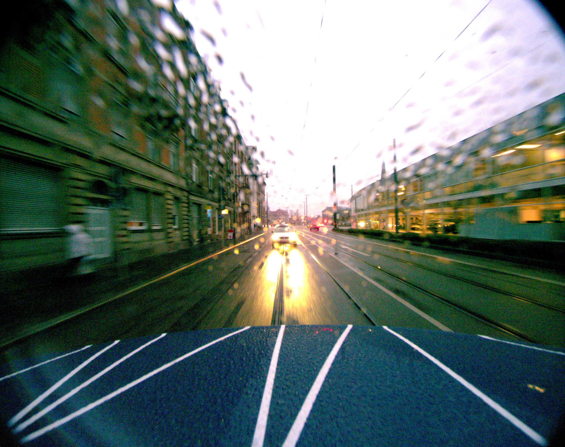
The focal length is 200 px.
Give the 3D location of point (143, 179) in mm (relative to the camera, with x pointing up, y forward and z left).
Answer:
(2242, 9665, 6810)

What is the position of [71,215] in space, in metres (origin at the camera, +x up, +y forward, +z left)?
(0.34, 6.35, 6.78)

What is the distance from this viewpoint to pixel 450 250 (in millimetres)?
9849

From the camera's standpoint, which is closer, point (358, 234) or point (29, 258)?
point (29, 258)

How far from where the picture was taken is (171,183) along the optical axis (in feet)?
39.4

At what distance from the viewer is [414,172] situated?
19.7 m

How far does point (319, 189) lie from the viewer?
2270 cm

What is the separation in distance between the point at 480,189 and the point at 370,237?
27.7 feet

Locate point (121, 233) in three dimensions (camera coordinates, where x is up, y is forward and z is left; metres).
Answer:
(-0.32, 8.37, 6.83)

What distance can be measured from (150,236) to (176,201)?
359 centimetres

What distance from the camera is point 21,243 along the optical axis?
521 centimetres

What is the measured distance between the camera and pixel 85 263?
5.65m

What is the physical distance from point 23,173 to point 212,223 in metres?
11.5

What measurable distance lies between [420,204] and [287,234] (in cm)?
1395

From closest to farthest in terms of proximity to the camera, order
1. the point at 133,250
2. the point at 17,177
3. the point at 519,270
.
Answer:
1. the point at 17,177
2. the point at 519,270
3. the point at 133,250

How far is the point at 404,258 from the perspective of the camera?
881cm

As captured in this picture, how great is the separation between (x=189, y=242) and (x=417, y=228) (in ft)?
101

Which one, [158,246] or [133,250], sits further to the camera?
[158,246]

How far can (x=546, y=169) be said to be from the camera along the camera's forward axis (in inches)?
384

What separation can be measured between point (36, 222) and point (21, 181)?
114 cm

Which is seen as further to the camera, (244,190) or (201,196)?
(244,190)

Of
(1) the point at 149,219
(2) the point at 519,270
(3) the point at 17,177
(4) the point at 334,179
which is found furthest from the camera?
(4) the point at 334,179

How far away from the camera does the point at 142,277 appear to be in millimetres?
6665
